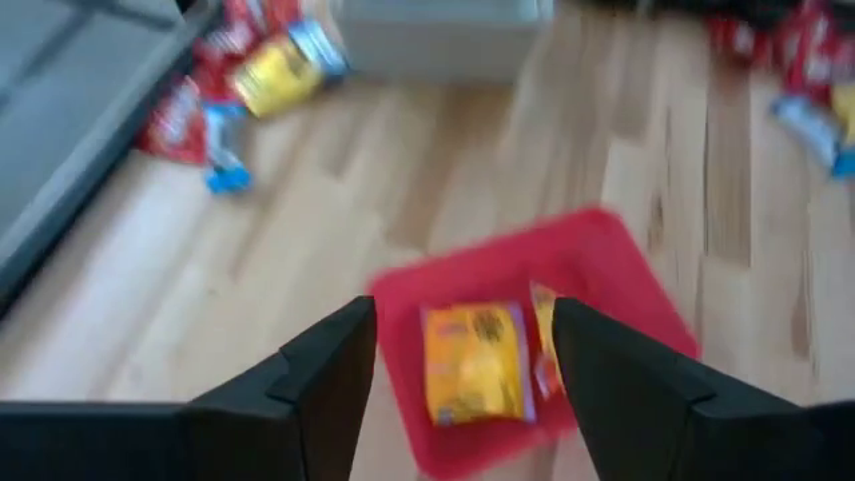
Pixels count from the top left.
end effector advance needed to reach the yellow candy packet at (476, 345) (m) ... 0.17
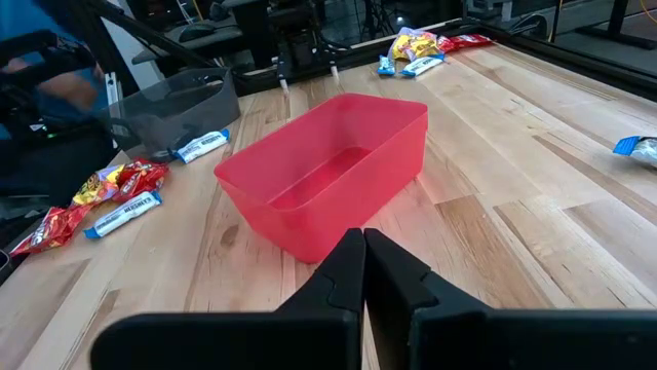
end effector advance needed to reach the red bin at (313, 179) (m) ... 0.26
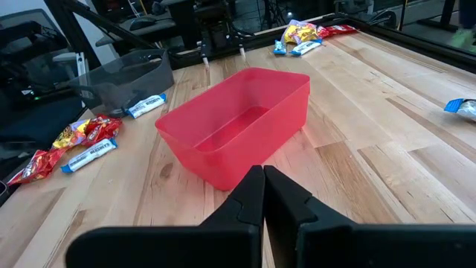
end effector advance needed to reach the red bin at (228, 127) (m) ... 0.27
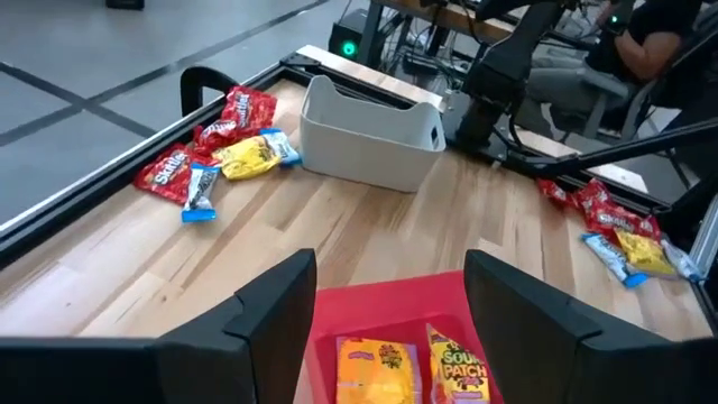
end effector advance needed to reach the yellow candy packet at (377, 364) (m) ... 0.16
